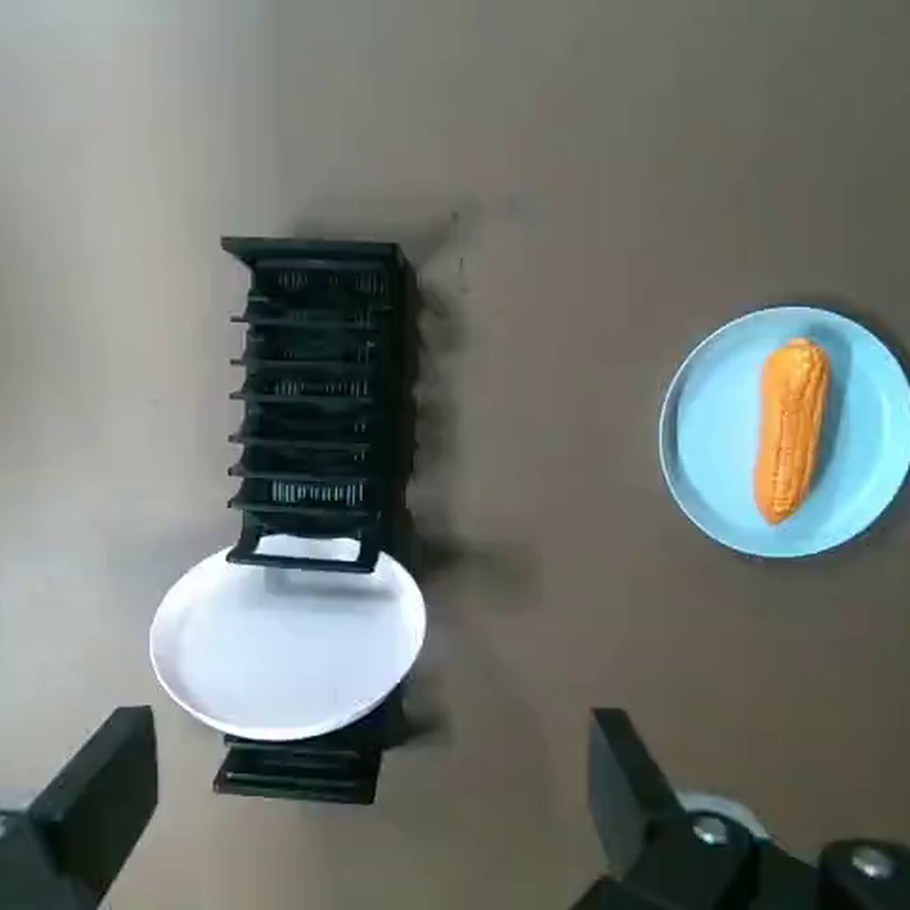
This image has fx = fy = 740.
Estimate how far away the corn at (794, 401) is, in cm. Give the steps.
True size ≈ 13.1 cm
Opposite edges: (785, 519), (799, 337)
Apparent size = √((799 − 785)² + (519 − 337)²) = 183 px
Distance from the camera = focal length × true size / apparent size = 740 × 13.1 / 183 = 53.0 cm
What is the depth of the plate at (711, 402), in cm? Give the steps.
True size ≈ 18.6 cm
Opposite edges: (788, 308), (788, 556)
Apparent size = 556 − 308 = 248 px
Distance from the camera = focal length × true size / apparent size = 740 × 18.6 / 248 = 55.5 cm
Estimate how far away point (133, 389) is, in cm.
58.7
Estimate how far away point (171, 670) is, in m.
0.474
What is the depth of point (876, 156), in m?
0.528
